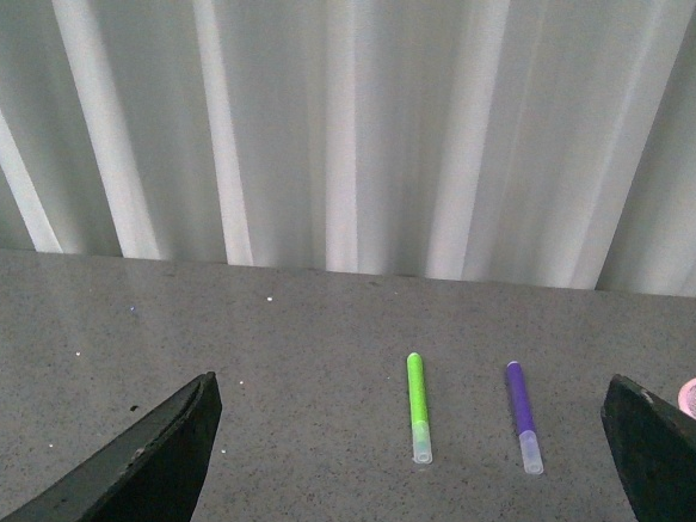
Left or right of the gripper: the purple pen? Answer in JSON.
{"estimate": "right"}
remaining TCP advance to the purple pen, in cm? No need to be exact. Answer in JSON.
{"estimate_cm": 28}
